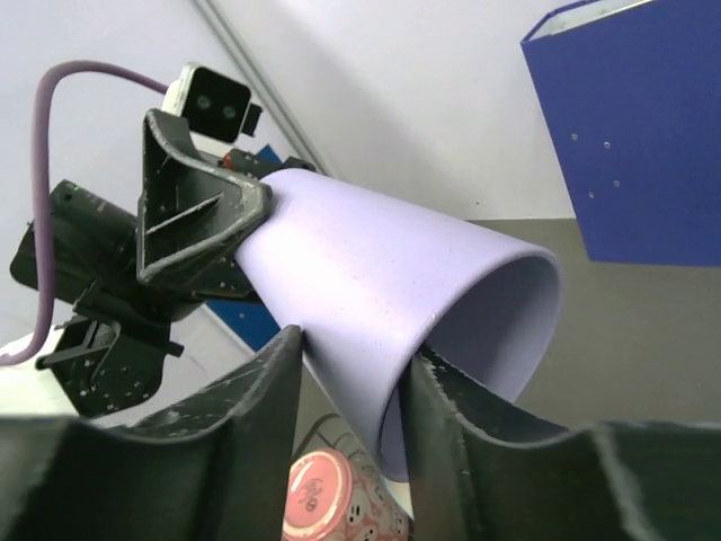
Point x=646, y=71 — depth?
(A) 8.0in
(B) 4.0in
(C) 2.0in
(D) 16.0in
D
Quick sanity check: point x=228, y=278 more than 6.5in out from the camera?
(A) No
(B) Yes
B
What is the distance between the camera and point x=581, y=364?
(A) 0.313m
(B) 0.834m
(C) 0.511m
C
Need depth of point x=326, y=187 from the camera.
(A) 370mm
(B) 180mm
B
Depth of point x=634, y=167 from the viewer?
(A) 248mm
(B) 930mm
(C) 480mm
C
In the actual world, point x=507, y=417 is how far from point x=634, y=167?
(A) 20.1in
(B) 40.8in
A
